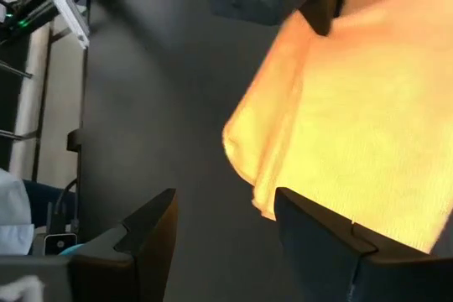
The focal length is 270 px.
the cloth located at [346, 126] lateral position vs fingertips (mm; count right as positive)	107
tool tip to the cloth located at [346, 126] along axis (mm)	114
